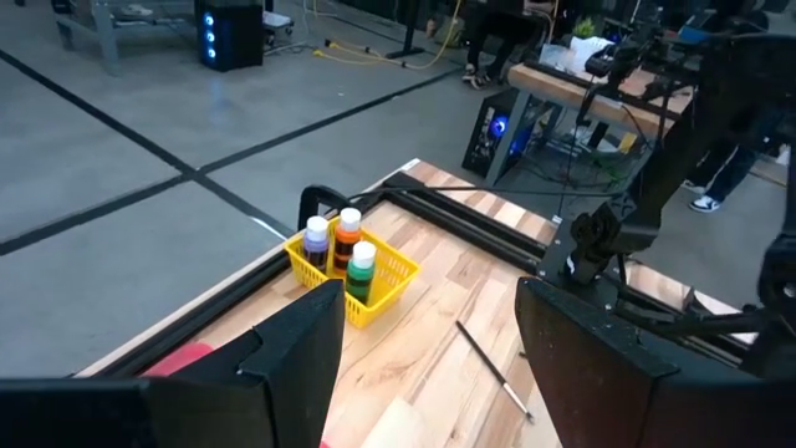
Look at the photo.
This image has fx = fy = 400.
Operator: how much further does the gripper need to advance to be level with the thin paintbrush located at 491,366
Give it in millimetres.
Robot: about 322 mm
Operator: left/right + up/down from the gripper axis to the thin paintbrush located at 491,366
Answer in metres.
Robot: 0.104 m right, 0.283 m down
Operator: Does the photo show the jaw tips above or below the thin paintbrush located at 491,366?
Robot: above
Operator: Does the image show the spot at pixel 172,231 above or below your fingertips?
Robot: above
